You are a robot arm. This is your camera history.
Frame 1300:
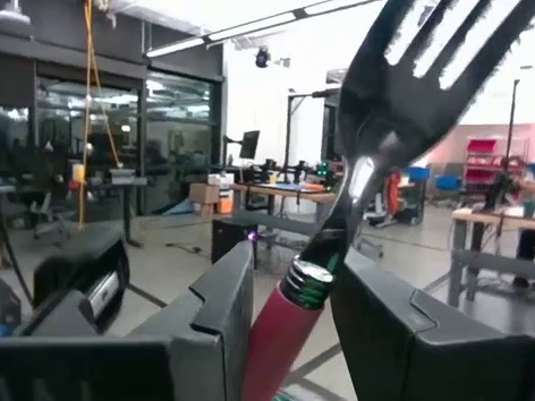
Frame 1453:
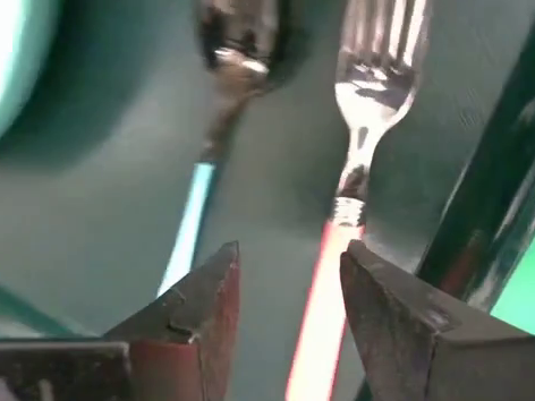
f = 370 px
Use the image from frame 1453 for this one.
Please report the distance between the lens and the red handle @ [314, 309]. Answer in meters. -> 0.15 metres
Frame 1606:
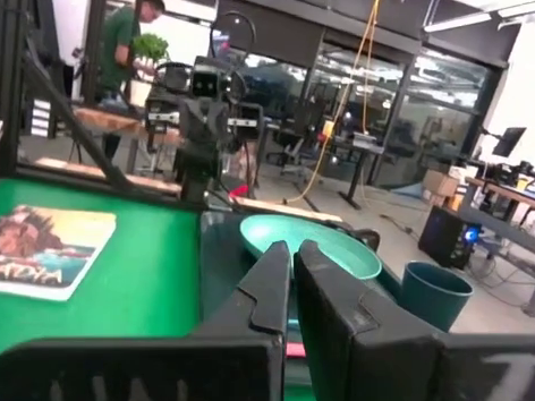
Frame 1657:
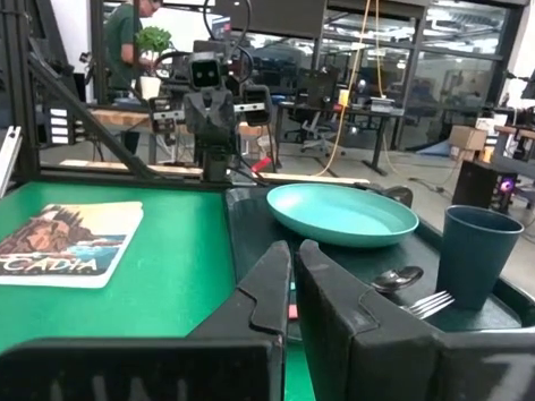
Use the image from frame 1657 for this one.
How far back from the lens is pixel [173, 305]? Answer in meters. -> 0.39 metres
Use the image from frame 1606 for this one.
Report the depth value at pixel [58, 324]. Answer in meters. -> 0.37 metres
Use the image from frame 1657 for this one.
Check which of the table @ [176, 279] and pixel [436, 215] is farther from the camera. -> pixel [436, 215]
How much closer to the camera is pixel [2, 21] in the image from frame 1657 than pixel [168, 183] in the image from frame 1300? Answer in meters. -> 4.68 metres
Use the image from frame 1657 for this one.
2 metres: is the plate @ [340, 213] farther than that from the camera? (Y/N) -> N
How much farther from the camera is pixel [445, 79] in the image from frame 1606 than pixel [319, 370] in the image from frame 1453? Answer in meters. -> 4.84 metres
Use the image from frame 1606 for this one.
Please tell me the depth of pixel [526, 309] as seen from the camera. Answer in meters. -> 2.96 metres
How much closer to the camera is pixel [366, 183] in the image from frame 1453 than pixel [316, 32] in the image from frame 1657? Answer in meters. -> 4.32 metres
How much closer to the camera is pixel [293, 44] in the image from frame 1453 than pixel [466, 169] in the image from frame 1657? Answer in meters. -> 3.35 metres
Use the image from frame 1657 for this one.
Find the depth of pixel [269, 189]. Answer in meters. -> 0.76 metres
